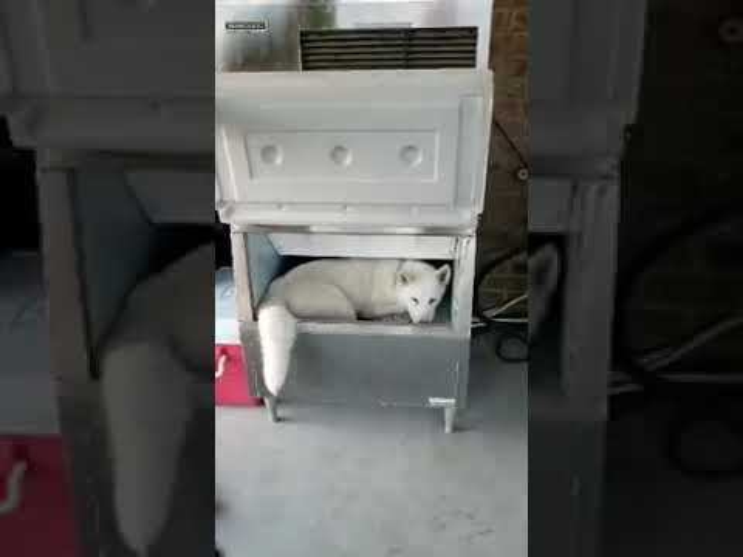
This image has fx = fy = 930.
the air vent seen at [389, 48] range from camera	118.3 in
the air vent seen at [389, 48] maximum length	22.0 in
